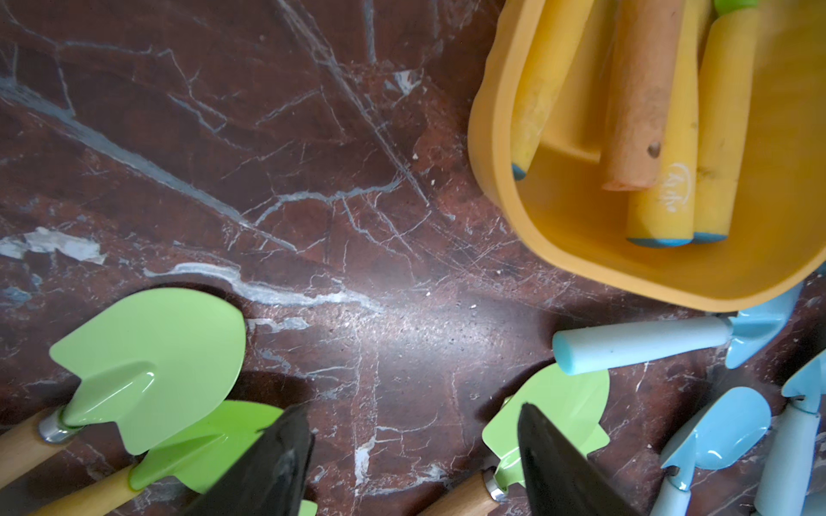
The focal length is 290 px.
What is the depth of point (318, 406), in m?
0.19
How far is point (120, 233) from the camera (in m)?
0.14
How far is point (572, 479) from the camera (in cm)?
6.4
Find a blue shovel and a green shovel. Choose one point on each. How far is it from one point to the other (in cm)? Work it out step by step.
Blue shovel: pixel (729, 425), depth ≈ 22.8 cm
Green shovel: pixel (156, 355), depth ≈ 16.2 cm
Difference in the image plane ≈ 40.2 cm
Depth difference = 22.8 − 16.2 = 6.6 cm
Straight-line distance = √(difference in the image plane² + depth difference²) = √(40.2² + 6.6²) = 40.7 cm
